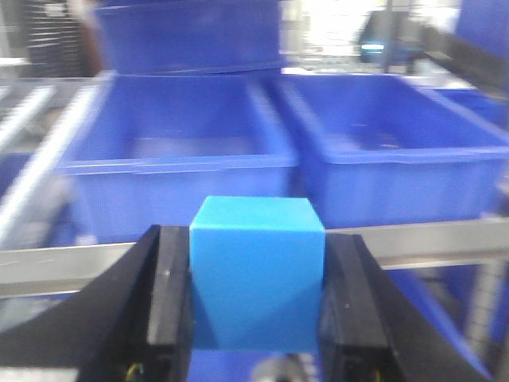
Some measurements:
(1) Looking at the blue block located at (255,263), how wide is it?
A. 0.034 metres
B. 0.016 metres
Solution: A.
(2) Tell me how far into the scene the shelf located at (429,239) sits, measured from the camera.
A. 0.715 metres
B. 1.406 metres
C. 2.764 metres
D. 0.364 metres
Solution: A.
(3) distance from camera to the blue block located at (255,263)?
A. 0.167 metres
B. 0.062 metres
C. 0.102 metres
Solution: C.
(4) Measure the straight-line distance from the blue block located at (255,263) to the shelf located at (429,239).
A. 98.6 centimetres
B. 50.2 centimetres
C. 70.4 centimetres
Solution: C.
